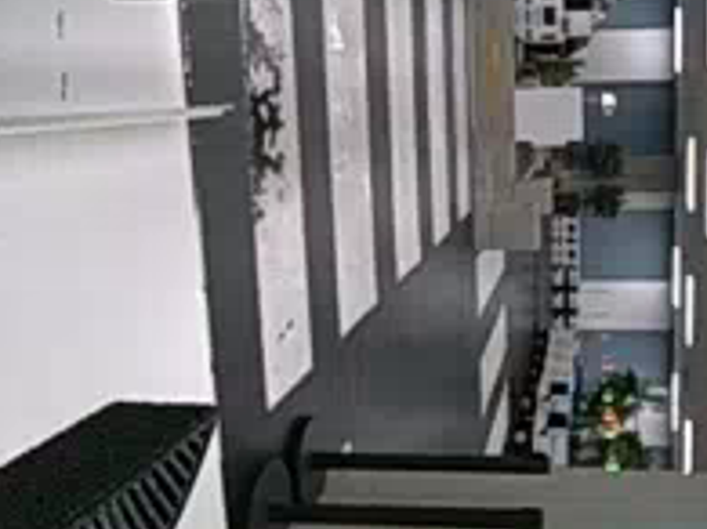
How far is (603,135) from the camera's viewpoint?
12.537 metres

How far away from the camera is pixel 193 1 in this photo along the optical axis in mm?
2142

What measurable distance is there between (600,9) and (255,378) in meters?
8.576

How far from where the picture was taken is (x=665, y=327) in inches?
496.20

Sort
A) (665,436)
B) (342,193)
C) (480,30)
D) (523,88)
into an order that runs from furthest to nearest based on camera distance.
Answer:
(665,436) > (523,88) > (480,30) > (342,193)

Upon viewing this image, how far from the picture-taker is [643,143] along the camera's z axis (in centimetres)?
1232.6

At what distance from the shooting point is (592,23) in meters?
9.315

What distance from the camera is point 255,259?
2558 millimetres

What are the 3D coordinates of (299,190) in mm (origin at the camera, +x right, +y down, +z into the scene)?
(-181, -270, 2886)

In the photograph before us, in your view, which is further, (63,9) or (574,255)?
(574,255)

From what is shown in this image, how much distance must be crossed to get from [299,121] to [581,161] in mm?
10695

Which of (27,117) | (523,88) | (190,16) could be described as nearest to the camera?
(27,117)

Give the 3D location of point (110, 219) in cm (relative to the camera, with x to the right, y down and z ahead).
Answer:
(-15.4, -3.1, 54.7)

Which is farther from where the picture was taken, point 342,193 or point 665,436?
point 665,436

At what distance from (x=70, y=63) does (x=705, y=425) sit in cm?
1092.1

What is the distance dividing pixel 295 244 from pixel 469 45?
397.0 cm

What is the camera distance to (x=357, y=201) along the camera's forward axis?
3527 mm

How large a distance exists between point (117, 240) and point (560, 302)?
519.88 inches

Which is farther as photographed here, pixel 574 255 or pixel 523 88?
pixel 574 255

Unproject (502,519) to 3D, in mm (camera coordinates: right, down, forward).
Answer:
(446, 756, 2350)

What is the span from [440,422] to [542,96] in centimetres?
436.7

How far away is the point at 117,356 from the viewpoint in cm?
55.9

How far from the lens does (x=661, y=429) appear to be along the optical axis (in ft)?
40.978
